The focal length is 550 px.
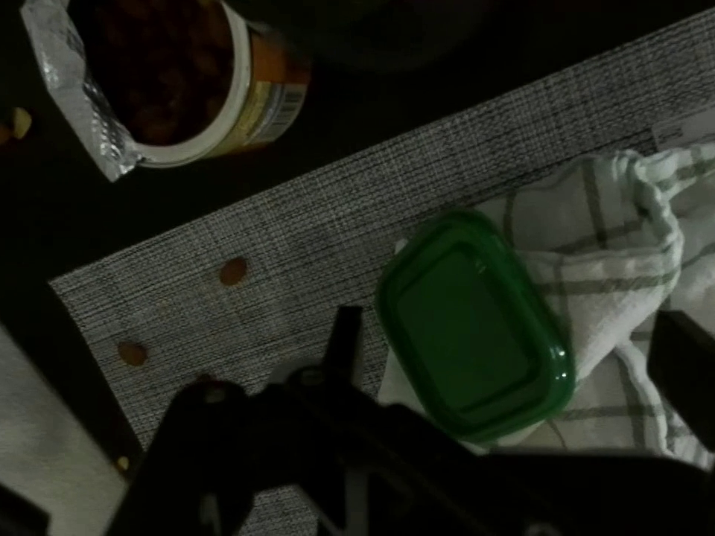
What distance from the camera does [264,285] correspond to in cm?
29.1

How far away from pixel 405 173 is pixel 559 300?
9.9 cm

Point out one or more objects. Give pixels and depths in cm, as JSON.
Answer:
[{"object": "green lid", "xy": [473, 327], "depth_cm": 21.3}]

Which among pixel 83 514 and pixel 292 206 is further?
pixel 83 514

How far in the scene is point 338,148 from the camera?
0.260 metres

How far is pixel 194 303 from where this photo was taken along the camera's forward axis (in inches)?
12.10

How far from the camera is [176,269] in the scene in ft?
0.998

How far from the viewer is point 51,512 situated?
32.8 cm

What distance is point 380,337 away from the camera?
0.278 metres

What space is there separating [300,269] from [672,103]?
0.185m

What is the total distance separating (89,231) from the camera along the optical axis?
1.029 feet

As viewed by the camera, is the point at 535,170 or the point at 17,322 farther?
the point at 17,322

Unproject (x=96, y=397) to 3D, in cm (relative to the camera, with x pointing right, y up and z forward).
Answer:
(-15.8, -7.9, 34.7)

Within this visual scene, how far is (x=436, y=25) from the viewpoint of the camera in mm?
166

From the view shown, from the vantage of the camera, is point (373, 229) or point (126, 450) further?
point (126, 450)

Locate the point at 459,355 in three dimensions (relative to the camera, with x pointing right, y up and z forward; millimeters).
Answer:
(42, -36, 223)

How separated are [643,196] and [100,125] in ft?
0.660

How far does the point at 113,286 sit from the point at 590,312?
10.10 inches
